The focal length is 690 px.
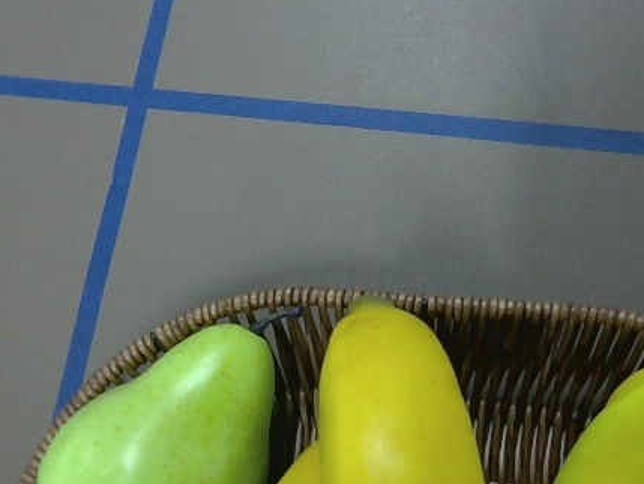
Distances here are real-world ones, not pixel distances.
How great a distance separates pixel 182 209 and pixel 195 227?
0.01 metres

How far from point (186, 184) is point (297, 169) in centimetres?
5.3

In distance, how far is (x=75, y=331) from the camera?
1.054 feet

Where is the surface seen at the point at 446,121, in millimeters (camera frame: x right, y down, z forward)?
(56, -54, 309)

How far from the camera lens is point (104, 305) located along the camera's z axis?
32.1 centimetres

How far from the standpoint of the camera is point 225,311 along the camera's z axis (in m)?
0.27

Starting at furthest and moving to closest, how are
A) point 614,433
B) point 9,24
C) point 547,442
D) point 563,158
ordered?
1. point 9,24
2. point 563,158
3. point 547,442
4. point 614,433

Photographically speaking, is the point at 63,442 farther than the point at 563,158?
No

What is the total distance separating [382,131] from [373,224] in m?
0.04

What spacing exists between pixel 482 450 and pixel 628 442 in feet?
0.25

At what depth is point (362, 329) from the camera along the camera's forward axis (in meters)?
0.17

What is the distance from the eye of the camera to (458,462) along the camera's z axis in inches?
5.85

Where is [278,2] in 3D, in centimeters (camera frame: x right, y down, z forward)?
(-2.1, -11.6, 33.8)

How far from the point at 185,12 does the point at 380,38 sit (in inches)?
3.91

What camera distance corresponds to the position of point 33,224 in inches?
13.28

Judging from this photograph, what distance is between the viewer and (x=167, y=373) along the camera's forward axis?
23.8cm

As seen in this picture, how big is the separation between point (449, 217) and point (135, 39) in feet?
0.59

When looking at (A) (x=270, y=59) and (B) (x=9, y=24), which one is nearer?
(A) (x=270, y=59)

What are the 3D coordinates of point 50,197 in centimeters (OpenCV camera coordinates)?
(-13.0, -2.1, 33.9)

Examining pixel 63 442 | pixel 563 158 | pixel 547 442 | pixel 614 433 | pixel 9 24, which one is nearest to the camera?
pixel 614 433

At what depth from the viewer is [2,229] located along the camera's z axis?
340mm

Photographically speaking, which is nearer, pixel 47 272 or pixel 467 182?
pixel 467 182

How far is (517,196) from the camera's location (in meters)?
0.30
